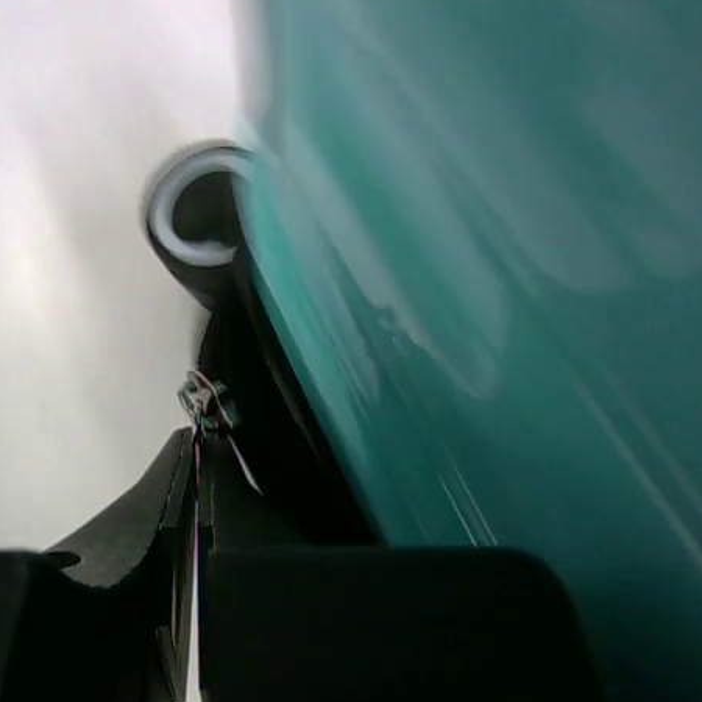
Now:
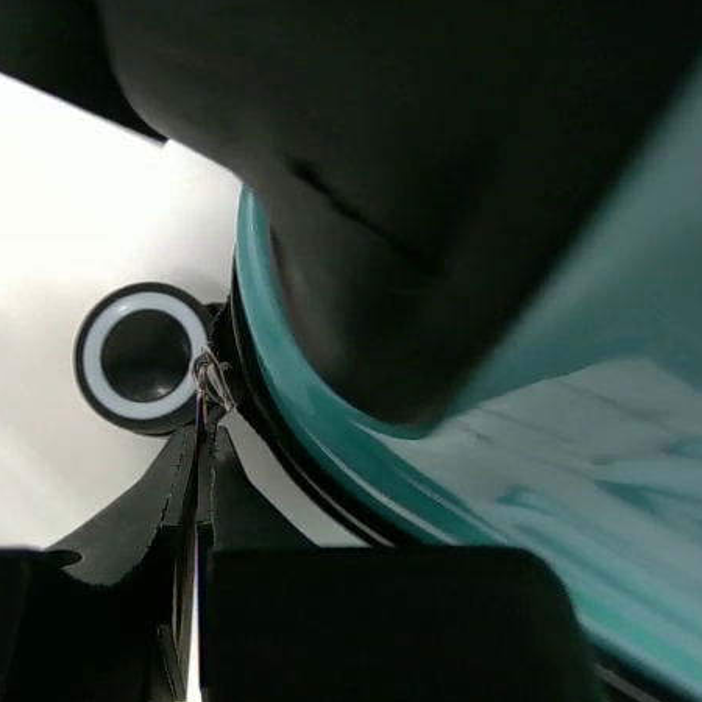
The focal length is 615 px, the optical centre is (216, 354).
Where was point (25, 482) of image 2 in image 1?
hidden
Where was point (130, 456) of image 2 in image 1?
hidden
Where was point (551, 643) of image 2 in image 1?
on the gripper
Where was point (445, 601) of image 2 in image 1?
on the gripper
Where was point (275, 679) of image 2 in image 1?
on the gripper
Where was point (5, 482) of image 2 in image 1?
hidden
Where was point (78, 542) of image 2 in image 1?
on the gripper
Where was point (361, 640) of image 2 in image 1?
on the gripper
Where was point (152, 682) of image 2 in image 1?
on the gripper
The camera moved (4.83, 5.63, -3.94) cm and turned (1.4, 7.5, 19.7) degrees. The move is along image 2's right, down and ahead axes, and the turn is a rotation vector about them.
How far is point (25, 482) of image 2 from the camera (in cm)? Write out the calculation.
In image 1: hidden, so can't triangulate
Depth ≈ 25.5 cm
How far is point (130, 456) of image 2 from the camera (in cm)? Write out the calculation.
In image 1: hidden, so can't triangulate
Depth ≈ 25.2 cm
